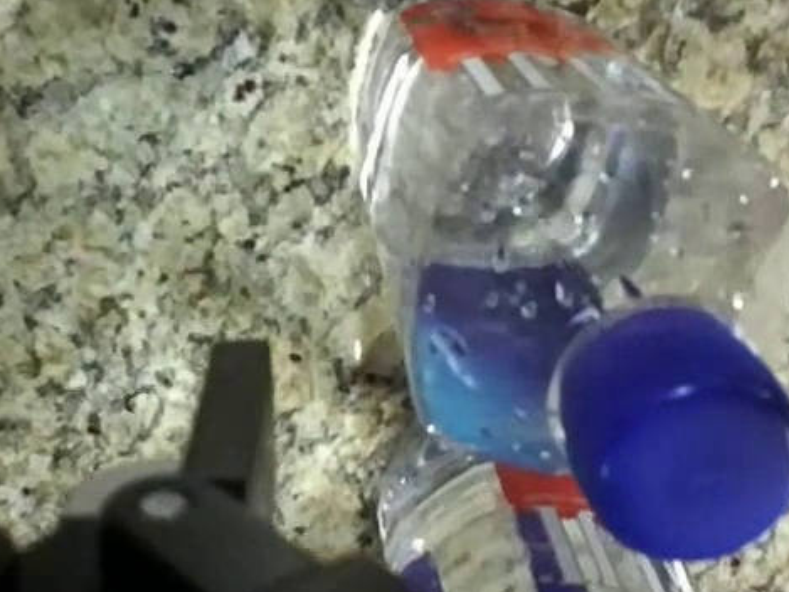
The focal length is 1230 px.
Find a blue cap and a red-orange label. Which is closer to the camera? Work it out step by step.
Blue cap: at (680, 419), depth ≈ 16.0 cm
Red-orange label: at (470, 27), depth ≈ 25.9 cm
Comparison: 16.0 < 25.9
Answer: blue cap
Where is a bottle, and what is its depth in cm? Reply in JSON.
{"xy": [582, 221], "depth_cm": 21.2}
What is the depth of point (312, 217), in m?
0.333
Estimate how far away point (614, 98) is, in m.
0.222
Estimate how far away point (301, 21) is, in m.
0.313
